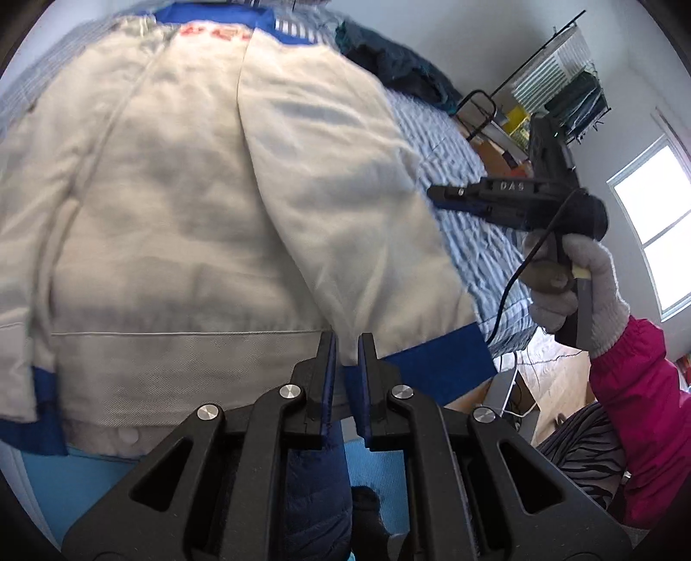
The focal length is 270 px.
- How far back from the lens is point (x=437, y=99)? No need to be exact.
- 0.50 meters
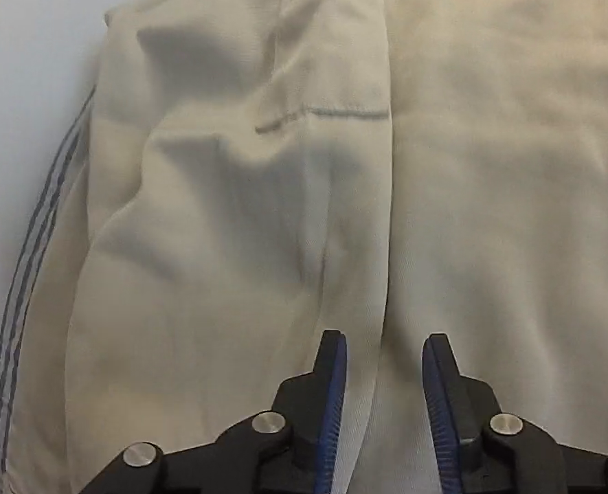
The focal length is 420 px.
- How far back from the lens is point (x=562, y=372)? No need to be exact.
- 0.11 meters
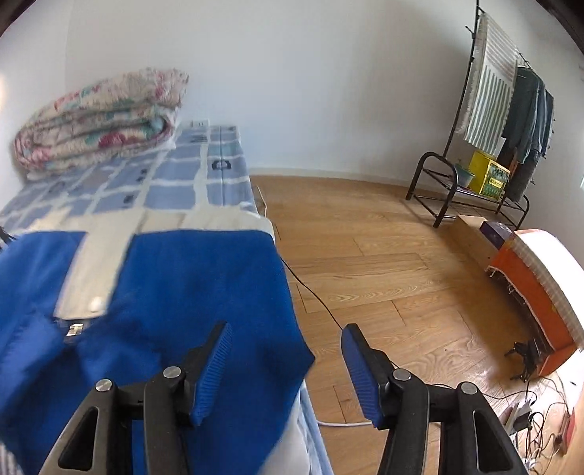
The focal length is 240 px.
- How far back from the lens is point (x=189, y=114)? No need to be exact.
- 1.11 meters
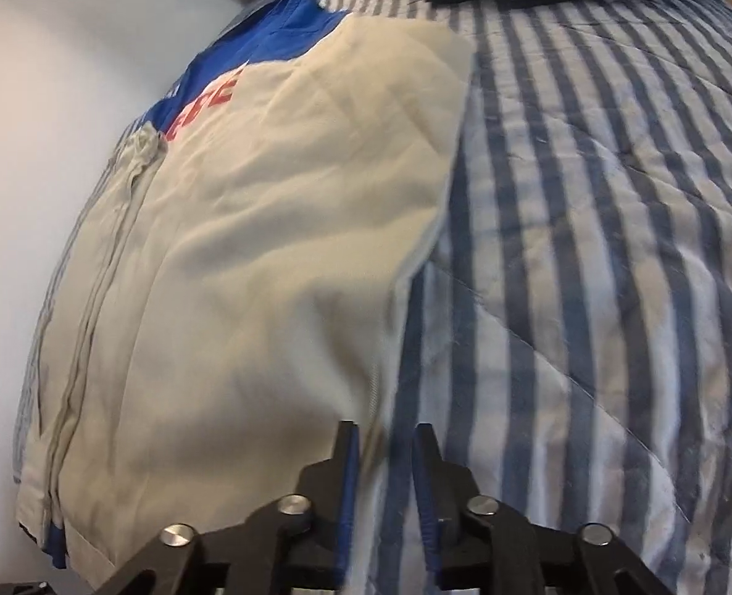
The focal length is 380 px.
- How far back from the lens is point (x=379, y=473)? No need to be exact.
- 0.13 meters
